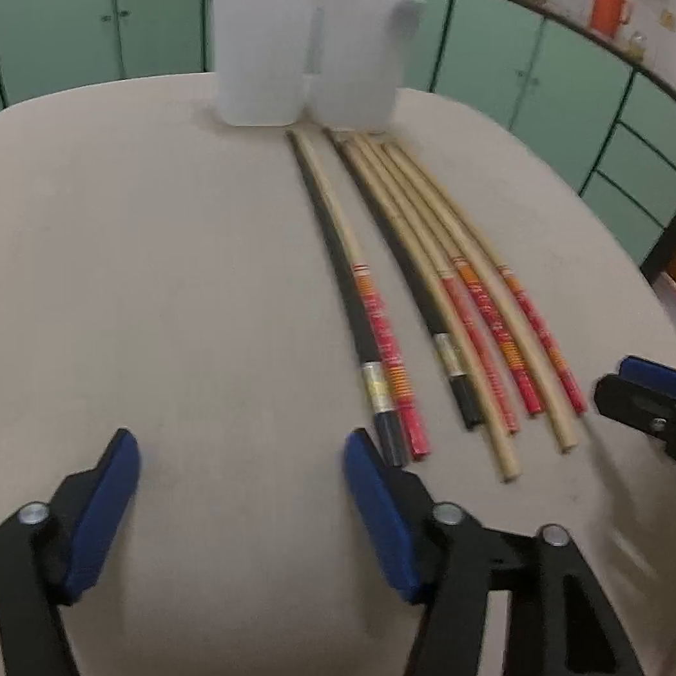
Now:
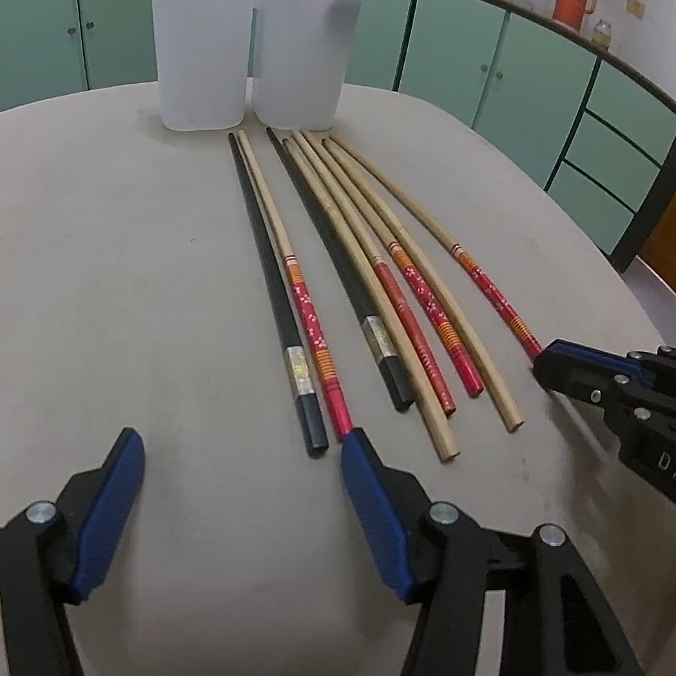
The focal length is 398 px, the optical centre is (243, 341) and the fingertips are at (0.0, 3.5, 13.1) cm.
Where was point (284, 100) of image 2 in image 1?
[341, 100]
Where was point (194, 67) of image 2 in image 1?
[253, 61]
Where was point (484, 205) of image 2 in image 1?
[536, 221]
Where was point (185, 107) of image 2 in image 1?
[243, 101]
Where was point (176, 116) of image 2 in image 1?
[233, 110]
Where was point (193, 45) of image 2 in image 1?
[253, 38]
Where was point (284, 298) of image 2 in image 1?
[356, 311]
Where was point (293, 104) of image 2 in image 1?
[350, 104]
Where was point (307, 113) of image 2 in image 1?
[362, 115]
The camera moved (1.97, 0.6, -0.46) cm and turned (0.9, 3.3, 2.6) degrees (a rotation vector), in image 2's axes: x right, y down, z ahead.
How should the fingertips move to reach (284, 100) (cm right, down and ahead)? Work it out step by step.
Same point in image 1: (341, 100)
Lens distortion: too large to triangulate
Depth by eye ≈ 26.2 cm
Right of the camera ≈ 3.1 cm
Down from the camera ≈ -18.3 cm
From the fingertips = (right, down, depth) − fingertips = (3.1, -18.3, 26.2) − (0.0, 3.5, 13.1) = (3.1, -21.8, 13.1) cm
Between the fingers? no
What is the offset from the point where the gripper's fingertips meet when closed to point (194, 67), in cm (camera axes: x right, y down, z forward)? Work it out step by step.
Same point in image 1: (253, 61)
Lens distortion: too large to triangulate
Depth by eye ≈ 22.9 cm
Right of the camera ≈ -3.5 cm
Down from the camera ≈ -19.2 cm
From the fingertips = (right, down, depth) − fingertips = (-3.5, -19.2, 22.9) − (0.0, 3.5, 13.1) = (-3.5, -22.7, 9.8) cm
Between the fingers? no
